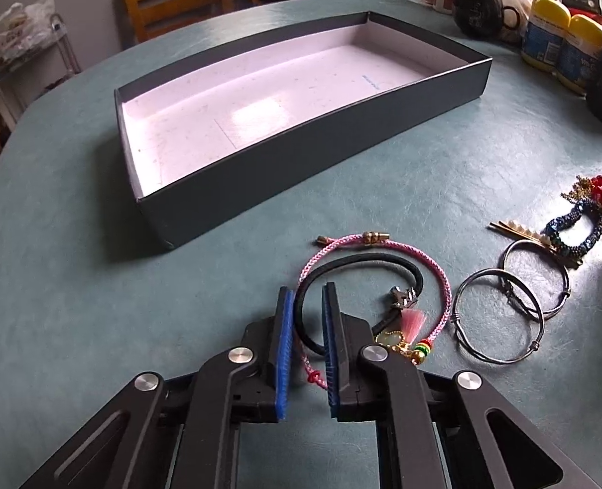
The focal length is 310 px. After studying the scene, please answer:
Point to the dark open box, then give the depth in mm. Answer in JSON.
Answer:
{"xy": [309, 151], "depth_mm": 161}

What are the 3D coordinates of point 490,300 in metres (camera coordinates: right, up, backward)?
(0.091, -0.029, -0.126)

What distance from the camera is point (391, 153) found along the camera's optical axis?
189 millimetres

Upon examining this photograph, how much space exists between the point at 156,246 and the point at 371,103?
0.148m

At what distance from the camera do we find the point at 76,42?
2.527 ft

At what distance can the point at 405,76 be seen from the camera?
0.805ft

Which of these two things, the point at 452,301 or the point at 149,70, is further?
the point at 149,70

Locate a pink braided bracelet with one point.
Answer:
[443, 285]

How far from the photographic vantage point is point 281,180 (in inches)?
6.56

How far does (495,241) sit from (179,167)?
0.669 ft

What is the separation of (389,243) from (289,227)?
0.052 meters

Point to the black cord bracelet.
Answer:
(361, 258)

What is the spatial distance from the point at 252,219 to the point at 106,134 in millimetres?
202

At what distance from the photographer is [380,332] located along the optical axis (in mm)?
124

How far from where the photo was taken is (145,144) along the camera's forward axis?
0.709ft

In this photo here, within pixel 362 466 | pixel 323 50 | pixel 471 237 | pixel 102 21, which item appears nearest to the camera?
pixel 362 466

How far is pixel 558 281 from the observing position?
12.4cm

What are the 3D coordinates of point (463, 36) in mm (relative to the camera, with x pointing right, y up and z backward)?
(247, 311, -337)

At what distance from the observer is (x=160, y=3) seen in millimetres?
796

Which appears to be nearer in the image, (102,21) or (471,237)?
(471,237)
